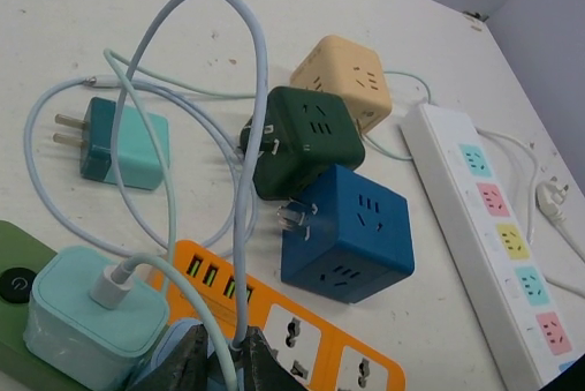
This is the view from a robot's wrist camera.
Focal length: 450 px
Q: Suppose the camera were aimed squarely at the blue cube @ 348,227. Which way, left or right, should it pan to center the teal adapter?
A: Left.
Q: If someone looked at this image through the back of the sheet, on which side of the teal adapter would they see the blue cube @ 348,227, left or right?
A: Left.
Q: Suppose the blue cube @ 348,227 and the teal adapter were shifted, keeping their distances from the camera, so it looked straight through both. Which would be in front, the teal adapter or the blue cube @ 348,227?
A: The teal adapter.
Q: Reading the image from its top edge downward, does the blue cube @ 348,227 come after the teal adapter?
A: No.
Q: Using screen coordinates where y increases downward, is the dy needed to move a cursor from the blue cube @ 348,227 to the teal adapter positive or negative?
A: Positive.
